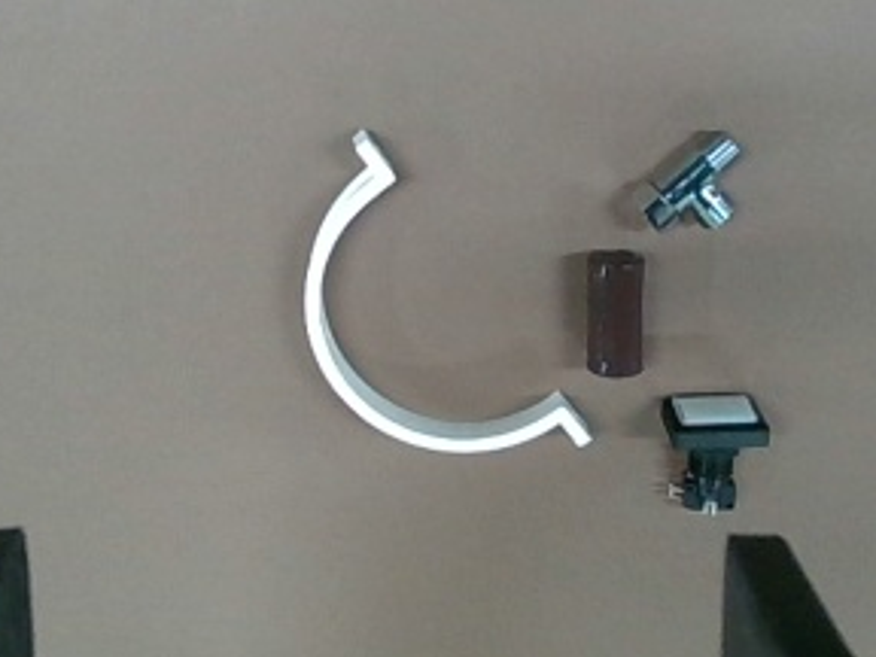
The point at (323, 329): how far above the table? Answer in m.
0.017
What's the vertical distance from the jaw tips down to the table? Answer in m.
0.446
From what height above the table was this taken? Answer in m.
0.596
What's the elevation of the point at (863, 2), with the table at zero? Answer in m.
0.000
